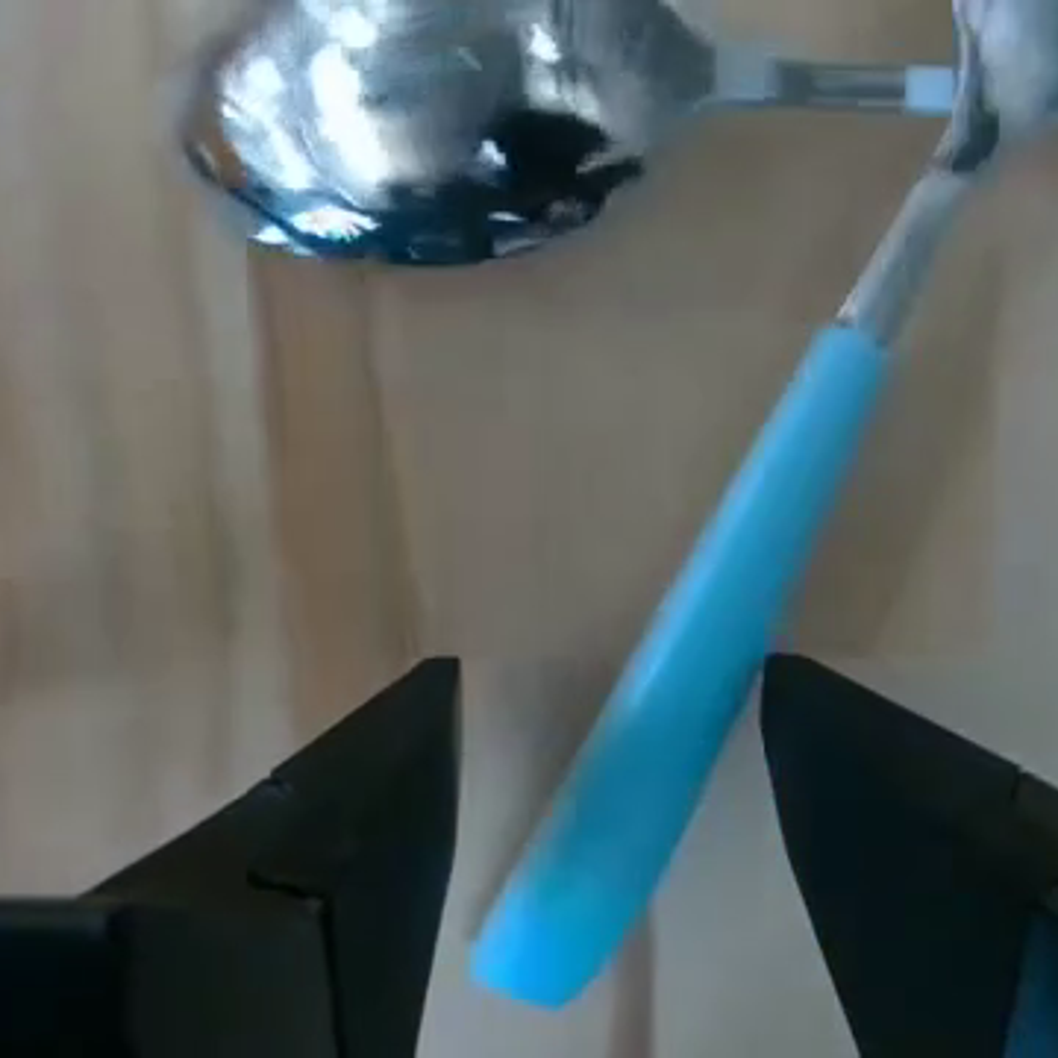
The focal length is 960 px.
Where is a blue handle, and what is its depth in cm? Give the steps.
Pixel: (592, 868)
Edge pixels: (518, 999), (878, 348)
Apparent size = sqrt((878 - 518)^2 + (999 - 348)^2) = 744 px
Physical size ≈ 8.9 cm
Depth = focal length * physical size / apparent size = 960 * 8.9 / 744 = 11.5 cm
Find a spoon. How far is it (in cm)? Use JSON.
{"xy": [1047, 48], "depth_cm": 10.8}
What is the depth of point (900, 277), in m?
0.112
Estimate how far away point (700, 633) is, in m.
0.112
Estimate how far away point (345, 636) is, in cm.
11.5
